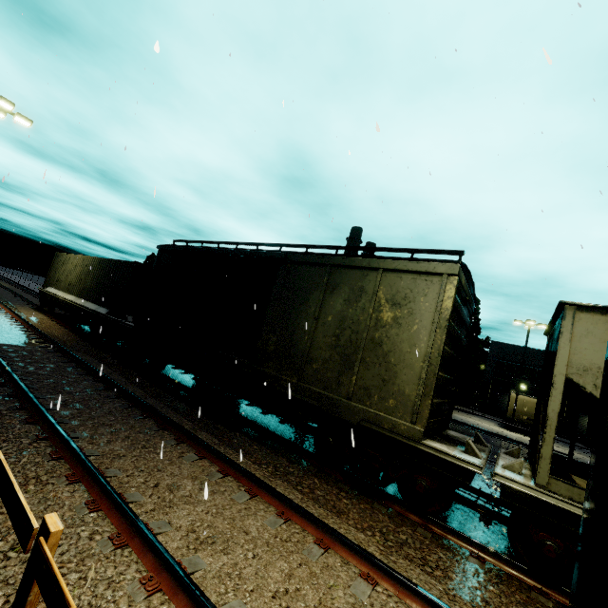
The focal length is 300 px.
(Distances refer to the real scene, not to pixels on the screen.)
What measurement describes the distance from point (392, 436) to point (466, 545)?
196 centimetres

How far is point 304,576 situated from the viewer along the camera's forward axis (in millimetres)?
3557

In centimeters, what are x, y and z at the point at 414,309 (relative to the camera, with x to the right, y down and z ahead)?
(223, 11, 613)

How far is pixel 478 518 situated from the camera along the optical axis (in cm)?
650

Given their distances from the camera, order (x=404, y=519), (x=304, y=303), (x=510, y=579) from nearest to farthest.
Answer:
(x=510, y=579)
(x=404, y=519)
(x=304, y=303)

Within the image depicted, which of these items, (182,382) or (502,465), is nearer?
(502,465)

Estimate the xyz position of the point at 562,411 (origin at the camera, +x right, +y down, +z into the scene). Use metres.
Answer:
(31.75, 13.22, 37.28)

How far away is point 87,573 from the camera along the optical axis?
285cm

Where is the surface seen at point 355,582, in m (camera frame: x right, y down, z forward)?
(0.62, 3.33, 3.63)

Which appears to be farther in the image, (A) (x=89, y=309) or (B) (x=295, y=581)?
(A) (x=89, y=309)

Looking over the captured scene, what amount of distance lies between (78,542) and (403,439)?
490 cm

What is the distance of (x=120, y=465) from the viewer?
4770 mm

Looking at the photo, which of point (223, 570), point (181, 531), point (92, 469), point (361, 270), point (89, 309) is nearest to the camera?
point (223, 570)

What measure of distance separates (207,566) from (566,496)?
490 cm

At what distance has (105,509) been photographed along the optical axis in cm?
365

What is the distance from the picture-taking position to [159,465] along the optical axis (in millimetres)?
5113

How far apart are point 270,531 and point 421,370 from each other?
3.64 meters

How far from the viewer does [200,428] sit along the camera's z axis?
7.48 m

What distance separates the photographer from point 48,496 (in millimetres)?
3684

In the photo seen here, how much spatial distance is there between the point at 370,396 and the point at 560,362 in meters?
3.17

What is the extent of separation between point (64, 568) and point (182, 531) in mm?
1205

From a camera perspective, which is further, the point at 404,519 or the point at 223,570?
the point at 404,519

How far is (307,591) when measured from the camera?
3.35 meters
